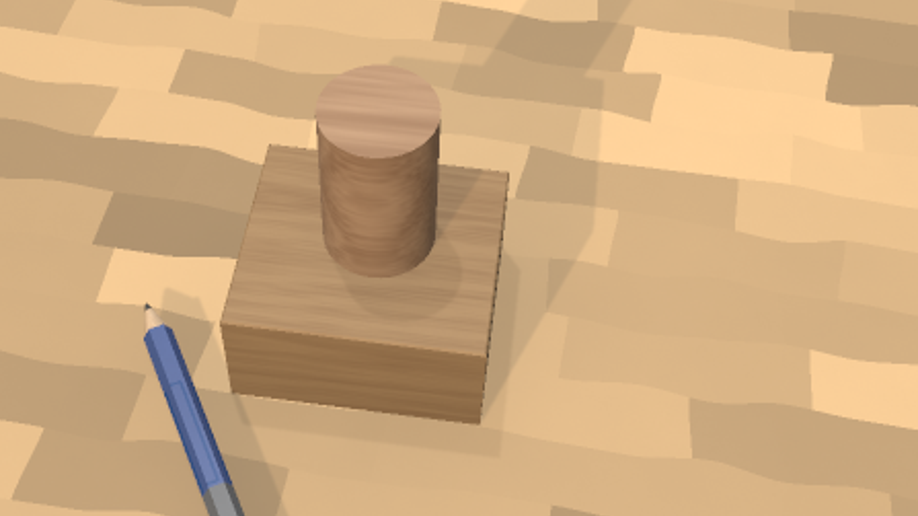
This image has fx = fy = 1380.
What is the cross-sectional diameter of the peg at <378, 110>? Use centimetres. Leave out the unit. 2.8
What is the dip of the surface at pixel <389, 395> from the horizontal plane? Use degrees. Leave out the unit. 90
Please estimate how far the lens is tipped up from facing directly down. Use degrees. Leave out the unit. 36
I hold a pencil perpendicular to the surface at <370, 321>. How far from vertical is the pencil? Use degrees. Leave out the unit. 0
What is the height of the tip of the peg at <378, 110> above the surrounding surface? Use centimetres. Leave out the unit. 4.5
